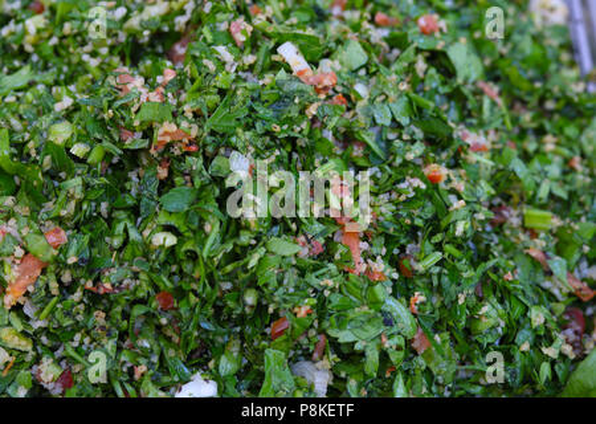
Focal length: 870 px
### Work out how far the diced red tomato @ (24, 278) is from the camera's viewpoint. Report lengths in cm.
about 22 centimeters

